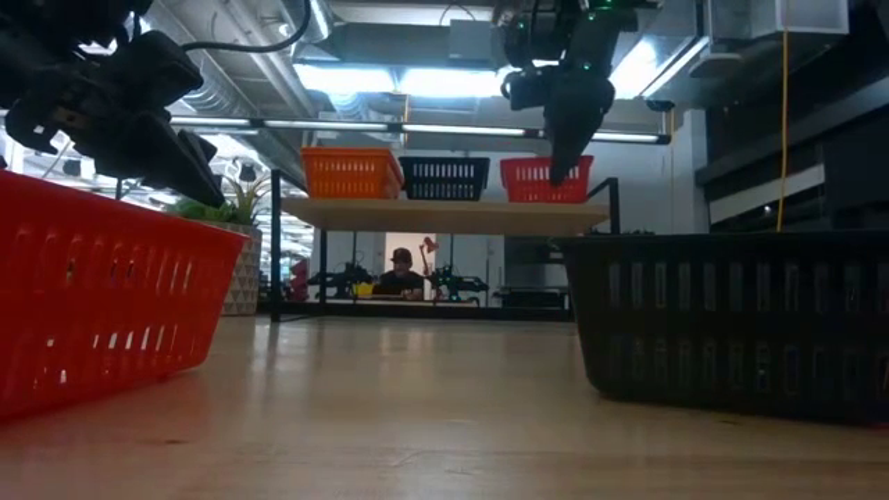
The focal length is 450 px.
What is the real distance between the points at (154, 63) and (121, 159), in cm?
7.9
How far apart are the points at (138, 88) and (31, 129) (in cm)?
10.1
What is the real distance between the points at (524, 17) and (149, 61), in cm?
41.6
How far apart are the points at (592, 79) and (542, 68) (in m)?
0.077
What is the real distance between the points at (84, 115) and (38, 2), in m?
0.124
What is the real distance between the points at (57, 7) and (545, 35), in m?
0.471
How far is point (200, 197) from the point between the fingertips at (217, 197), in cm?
1.3
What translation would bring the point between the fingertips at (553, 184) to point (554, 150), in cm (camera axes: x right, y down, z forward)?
-0.1, -3.7, -1.3
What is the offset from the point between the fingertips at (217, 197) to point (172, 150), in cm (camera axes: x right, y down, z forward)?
-2.5, -3.5, -2.0
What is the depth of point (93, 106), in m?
0.346
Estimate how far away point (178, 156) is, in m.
0.355
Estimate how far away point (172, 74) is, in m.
0.372
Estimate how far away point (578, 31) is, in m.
0.529
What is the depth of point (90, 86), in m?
0.314
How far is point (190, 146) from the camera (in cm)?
39.6
